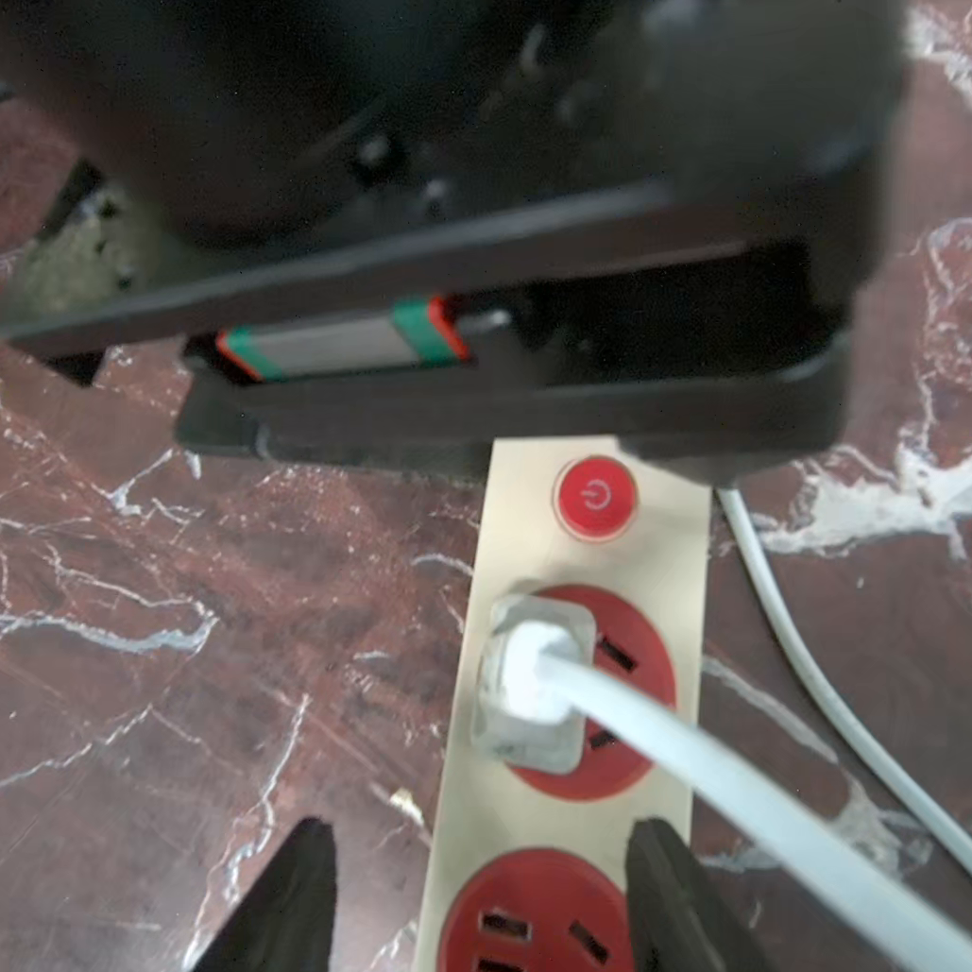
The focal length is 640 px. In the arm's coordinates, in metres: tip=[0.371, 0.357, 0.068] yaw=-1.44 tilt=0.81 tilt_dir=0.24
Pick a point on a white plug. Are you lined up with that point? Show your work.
White plug: at (527, 726)
Spot straight below the gripper: (494, 836)
Error right in the image ≈ 0.006 m
Error up in the image ≈ 0.017 m
Image right, in the arm's axes = (cos(yaw), sin(yaw)) = (cos(-1.44), sin(-1.44)) = (0.130, -0.991)
Image up, in the arm's axes = (-sin(yaw), cos(yaw)) = (0.991, 0.130)
Move = error right × image right + error up × image up = 0.006 × (0.130, -0.991) + 0.017 × (0.991, 0.130) = (0.018, -0.004) m
Target = tip + move = (0.371, 0.357) + (0.018, -0.004) = (0.389, 0.353) m
Distance to move = √(0.018² + (-0.004)²) = 0.018 m
Lined up (within 0.02 m)? 0.018 < 0.02, so yes
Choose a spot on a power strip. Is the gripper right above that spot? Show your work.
Power strip: at (571, 541)
Spot straight below the gripper: (494, 836)
Error right in the image ≈ 0.015 m
Error up in the image ≈ 0.051 m
Image right, in the arm's axes = (cos(yaw), sin(yaw)) = (cos(-1.44), sin(-1.44)) = (0.130, -0.991)
Image up, in the arm's axes = (-sin(yaw), cos(yaw)) = (0.991, 0.130)
Move = error right × image right + error up × image up = 0.015 × (0.130, -0.991) + 0.051 × (0.991, 0.130) = (0.052, -0.008) m
Target = tip + move = (0.371, 0.357) + (0.052, -0.008) = (0.423, 0.349) m
Distance to move = √(0.052² + (-0.008)²) = 0.053 m
Lined up (within 0.02 m)? 0.053 ≥ 0.02, so no
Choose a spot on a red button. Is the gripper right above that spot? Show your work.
Red button: at (597, 490)
Spot straight below the gripper: (494, 836)
Error right in the image ≈ 0.020 m
Error up in the image ≈ 0.061 m
Image right, in the arm's axes = (cos(yaw), sin(yaw)) = (cos(-1.44), sin(-1.44)) = (0.130, -0.991)
Image up, in the arm's axes = (-sin(yaw), cos(yaw)) = (0.991, 0.130)
Move = error right × image right + error up × image up = 0.020 × (0.130, -0.991) + 0.061 × (0.991, 0.130) = (0.063, -0.012) m
Target = tip + move = (0.371, 0.357) + (0.063, -0.012) = (0.434, 0.345) m
Distance to move = √(0.063² + (-0.012)²) = 0.064 m
Lined up (within 0.02 m)? 0.064 ≥ 0.02, so no
